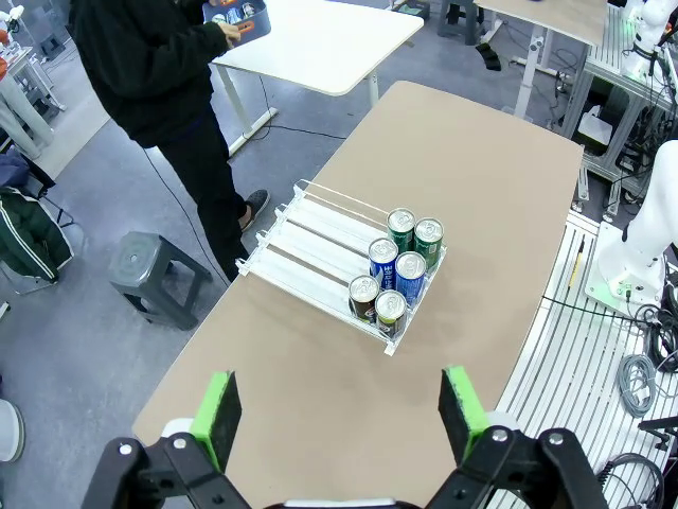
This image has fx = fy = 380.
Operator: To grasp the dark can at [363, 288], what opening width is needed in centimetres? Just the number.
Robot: 4.4
